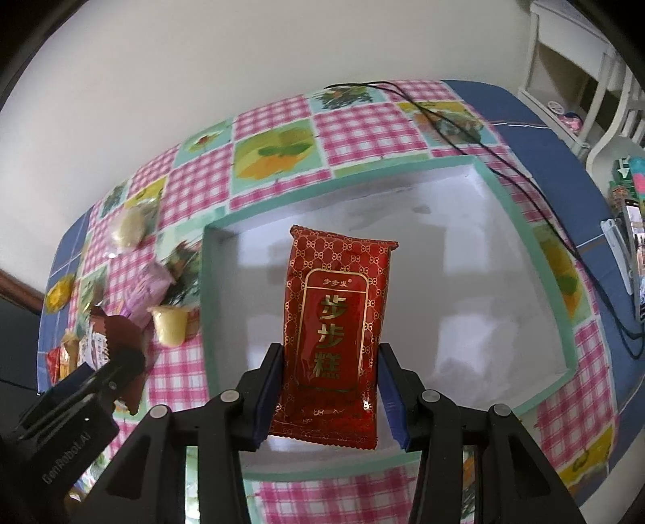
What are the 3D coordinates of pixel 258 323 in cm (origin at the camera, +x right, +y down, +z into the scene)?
(-5.9, 3.4, 20.8)

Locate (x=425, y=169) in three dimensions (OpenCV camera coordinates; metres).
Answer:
(0.098, -0.114, 0.216)

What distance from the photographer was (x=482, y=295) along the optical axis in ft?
0.593

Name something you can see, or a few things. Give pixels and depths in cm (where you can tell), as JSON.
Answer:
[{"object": "black cable", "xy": [504, 161]}, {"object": "tray", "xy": [464, 282], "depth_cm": 18.8}, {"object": "yellow jelly cup", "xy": [171, 325], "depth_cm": 19.5}]

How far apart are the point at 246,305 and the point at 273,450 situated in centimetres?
12.9

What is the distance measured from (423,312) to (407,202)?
110mm

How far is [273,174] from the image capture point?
0.271 metres

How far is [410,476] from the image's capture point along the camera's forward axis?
0.455ft

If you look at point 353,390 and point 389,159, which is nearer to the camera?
point 353,390

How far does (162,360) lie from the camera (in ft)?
0.699

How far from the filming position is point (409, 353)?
0.580ft

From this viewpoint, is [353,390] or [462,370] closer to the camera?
[353,390]

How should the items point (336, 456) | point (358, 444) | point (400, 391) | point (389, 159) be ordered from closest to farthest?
point (400, 391) < point (358, 444) < point (336, 456) < point (389, 159)

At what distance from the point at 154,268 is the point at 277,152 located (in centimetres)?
20.6

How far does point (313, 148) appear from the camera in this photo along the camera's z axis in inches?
10.80

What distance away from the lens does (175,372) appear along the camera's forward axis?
206 mm

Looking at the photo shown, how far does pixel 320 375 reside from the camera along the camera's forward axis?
11.0 cm

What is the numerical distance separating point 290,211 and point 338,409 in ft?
0.620
